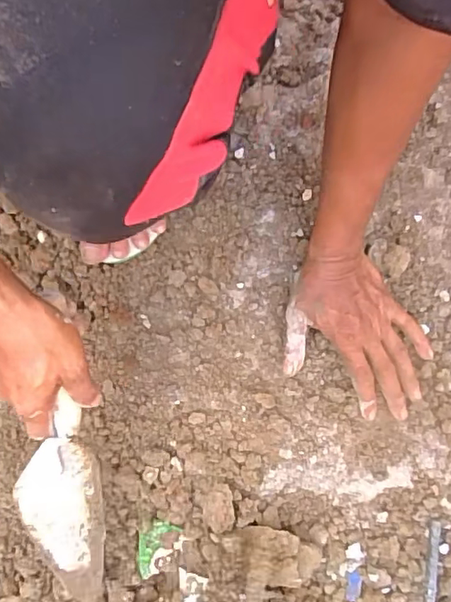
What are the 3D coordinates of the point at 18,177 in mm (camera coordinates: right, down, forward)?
(-75, -44, 195)

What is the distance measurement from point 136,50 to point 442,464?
0.517 metres

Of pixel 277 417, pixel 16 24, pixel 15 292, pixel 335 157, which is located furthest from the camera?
pixel 277 417

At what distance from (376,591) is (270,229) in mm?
404

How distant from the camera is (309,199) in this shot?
58.7 centimetres

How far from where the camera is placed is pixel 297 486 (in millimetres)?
562

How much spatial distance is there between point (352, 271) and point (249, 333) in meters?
0.125

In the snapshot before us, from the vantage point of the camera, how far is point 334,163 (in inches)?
18.25

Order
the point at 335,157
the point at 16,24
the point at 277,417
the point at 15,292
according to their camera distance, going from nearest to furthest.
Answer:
the point at 16,24 < the point at 15,292 < the point at 335,157 < the point at 277,417

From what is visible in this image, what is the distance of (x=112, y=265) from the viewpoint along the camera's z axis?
0.576 metres

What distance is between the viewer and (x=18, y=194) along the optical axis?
205 millimetres

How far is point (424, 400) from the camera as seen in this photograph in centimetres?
53.7

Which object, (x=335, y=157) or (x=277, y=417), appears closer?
(x=335, y=157)

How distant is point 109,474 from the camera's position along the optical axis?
553mm

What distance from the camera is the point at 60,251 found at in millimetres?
577

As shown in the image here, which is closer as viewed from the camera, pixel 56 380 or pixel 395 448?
pixel 56 380

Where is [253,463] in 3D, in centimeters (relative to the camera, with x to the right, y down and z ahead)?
(2.9, 17.1, 53.7)

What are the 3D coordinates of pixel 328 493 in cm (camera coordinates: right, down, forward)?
(11.3, 21.3, 56.6)

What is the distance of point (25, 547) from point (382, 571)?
0.397m

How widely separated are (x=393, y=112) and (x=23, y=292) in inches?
11.58

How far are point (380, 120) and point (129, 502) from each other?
445mm

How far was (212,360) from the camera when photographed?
0.557 metres

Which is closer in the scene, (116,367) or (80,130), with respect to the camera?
(80,130)
